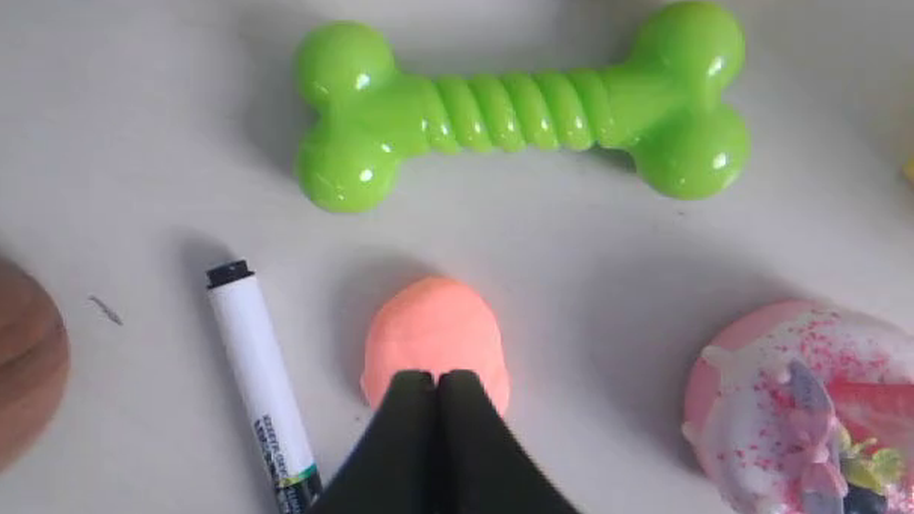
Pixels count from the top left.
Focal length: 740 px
With the camera looking straight north, which compass direction, west or east, leads from the pink cake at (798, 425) toward the green ribbed toy? Answer in JSON.
Answer:
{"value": "west"}
Suppose the pink cake is dragged straight away from the green ribbed toy. Which way does it move in the camera's view, left or right? Answer in JSON.
Answer:
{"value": "right"}
